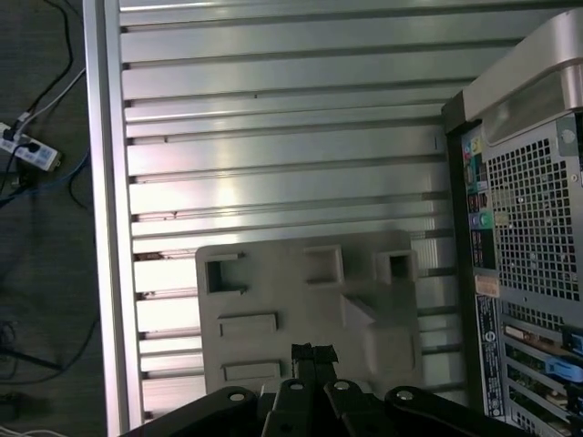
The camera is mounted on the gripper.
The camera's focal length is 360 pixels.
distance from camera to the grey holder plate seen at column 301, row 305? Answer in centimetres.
35.8 cm
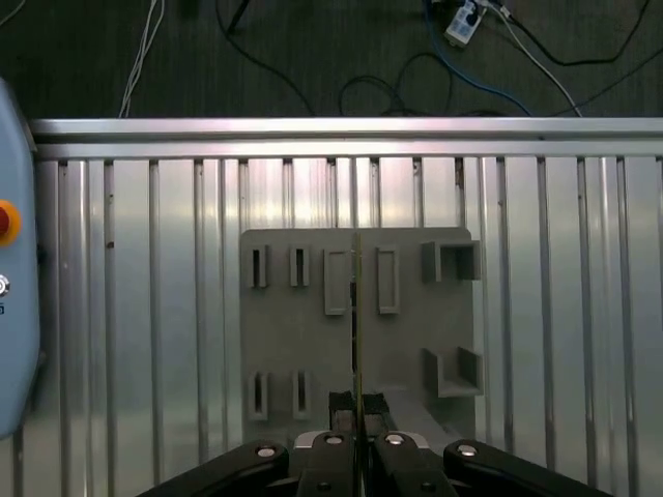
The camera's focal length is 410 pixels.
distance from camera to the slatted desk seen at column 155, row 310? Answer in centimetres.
36.8 cm
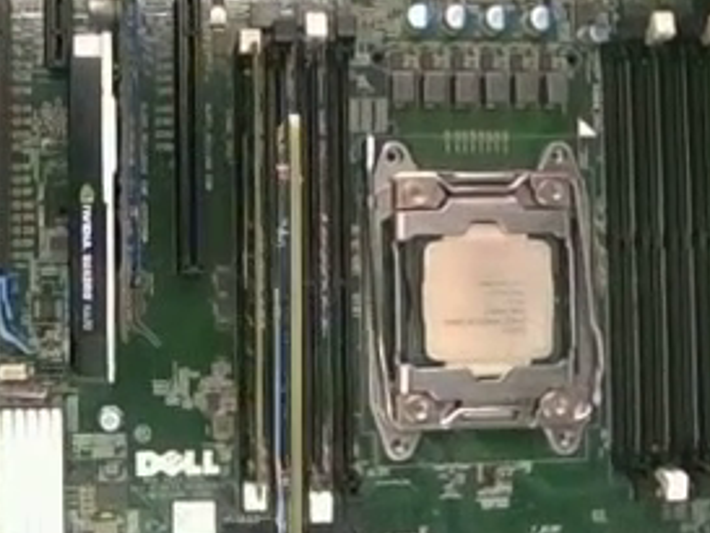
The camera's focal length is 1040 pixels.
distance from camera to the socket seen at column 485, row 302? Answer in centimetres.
34.2 cm
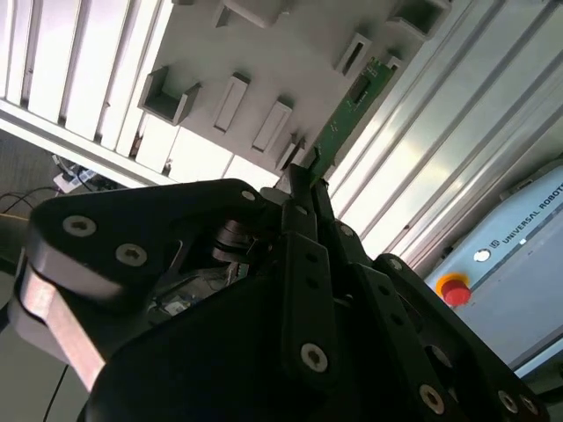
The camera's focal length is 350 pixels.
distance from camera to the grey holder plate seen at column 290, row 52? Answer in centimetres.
31.5 cm
